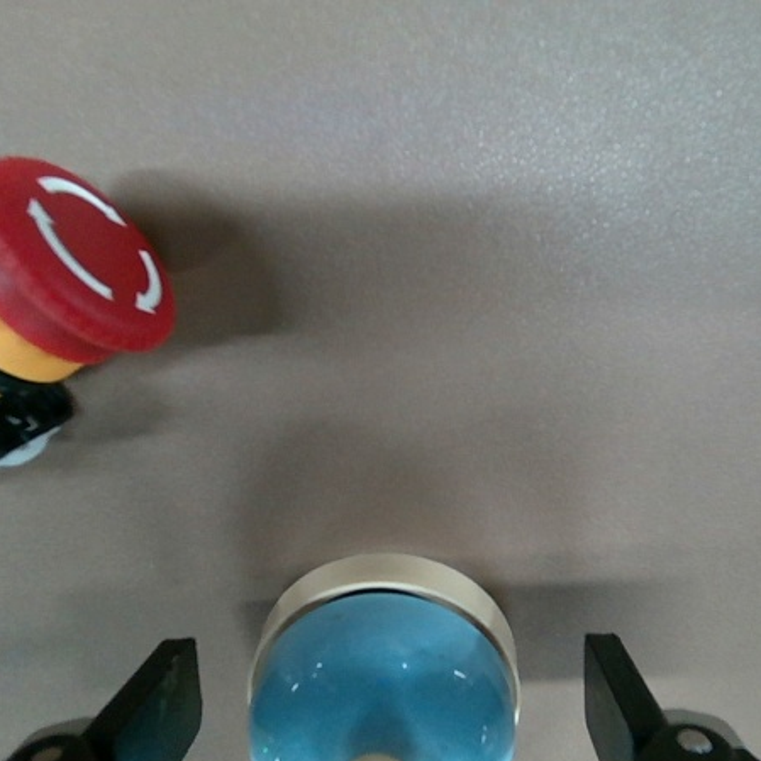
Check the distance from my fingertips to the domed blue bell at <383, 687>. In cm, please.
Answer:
3.6 centimetres
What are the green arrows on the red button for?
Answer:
The arrows on the red button are white, not green, and they curve around to suggest twisting it.
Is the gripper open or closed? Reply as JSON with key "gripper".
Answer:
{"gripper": "open"}
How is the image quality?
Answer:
Slightly soft and grainy
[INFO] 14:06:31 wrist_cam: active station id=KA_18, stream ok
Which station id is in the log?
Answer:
The station id in the log is KA_18.
